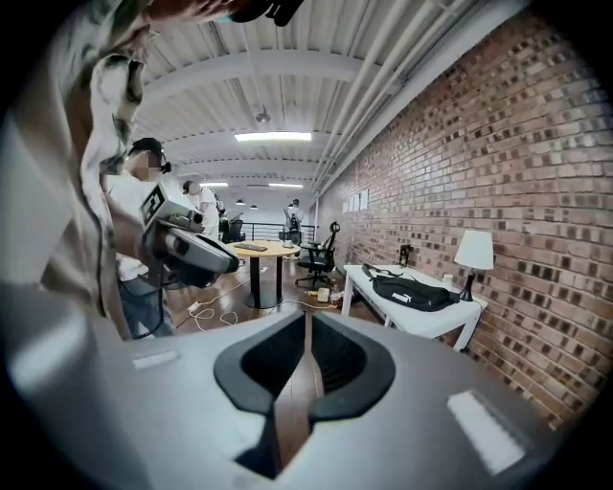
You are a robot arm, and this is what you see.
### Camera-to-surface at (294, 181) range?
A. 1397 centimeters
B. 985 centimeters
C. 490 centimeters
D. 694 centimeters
C.

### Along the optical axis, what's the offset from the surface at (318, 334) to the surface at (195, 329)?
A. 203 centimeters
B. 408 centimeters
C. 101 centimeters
C.

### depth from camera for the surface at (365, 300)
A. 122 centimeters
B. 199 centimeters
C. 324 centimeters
B.

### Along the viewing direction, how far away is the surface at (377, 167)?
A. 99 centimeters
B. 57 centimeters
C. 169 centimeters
C.

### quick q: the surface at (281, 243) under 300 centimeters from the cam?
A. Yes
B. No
A.

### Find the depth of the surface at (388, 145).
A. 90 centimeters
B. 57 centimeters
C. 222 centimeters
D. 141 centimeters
D.

